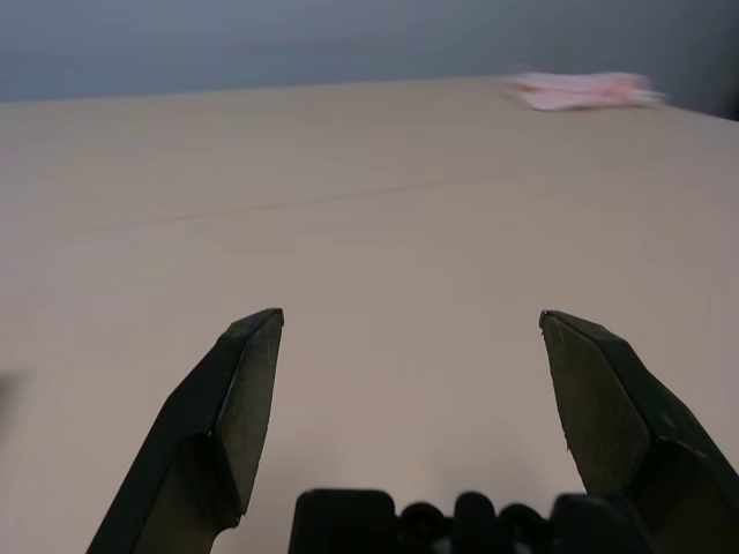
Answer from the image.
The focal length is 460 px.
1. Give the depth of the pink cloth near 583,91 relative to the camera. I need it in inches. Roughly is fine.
32
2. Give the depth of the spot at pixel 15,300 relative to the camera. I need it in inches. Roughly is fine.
11
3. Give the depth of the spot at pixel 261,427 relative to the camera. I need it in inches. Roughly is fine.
4
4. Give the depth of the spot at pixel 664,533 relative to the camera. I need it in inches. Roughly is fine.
3
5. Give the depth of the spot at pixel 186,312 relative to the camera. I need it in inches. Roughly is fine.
10
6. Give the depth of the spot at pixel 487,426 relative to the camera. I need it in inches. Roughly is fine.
8
